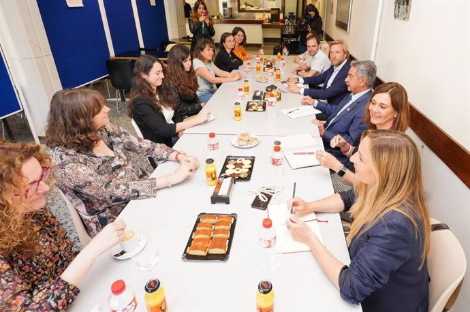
Question: distance the woman with dark hair at x=103, y=158 and the red eyeglasses at x=37, y=182
Tell me briefly.
Answer: Roughly 1.6 ft in a straight line.

Question: Estimate how far from the lens the woman with dark hair at x=103, y=158 is. Tell me briefly.
Answer: Looks like 5.3 ft.

Question: I need to know if the red eyeglasses is closer than 8 ft to the camera. True or false?
Answer: True.

Question: What distance is there between the open notebook at x=285, y=233 and the pastry tray at x=209, y=255? Tell me briefly.
Answer: Somewhere around 1.0 ft.

